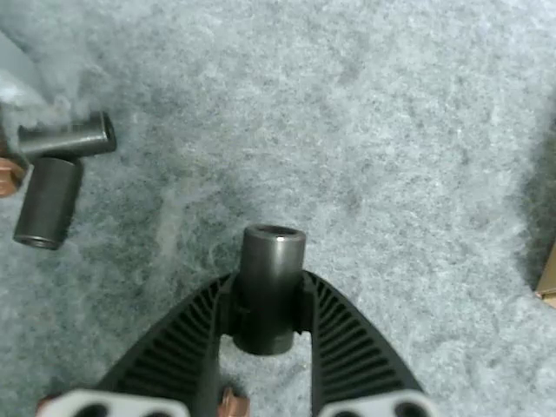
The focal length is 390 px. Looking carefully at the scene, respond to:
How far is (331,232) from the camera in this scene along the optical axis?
17.2 centimetres

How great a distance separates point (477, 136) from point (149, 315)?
0.577 feet

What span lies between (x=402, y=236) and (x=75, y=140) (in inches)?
5.72

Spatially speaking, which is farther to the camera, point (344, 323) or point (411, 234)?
point (411, 234)

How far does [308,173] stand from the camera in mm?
181

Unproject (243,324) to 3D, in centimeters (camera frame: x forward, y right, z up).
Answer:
(12.0, -1.4, -3.5)

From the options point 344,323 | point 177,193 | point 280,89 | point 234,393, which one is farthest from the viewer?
point 280,89

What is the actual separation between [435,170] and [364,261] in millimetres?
60

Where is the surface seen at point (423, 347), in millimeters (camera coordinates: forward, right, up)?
(160, 55, -56)

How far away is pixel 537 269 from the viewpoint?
0.179 meters

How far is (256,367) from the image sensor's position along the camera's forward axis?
0.152 m

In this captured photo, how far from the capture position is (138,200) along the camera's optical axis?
167 millimetres

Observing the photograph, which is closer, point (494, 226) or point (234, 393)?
point (234, 393)

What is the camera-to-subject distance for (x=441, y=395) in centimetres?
15.5

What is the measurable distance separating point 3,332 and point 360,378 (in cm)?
13.6

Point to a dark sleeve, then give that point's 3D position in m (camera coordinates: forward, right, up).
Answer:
[271, 261], at (0.118, -0.005, -0.016)

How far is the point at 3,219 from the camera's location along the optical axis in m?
0.159

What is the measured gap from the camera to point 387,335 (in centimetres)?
16.0
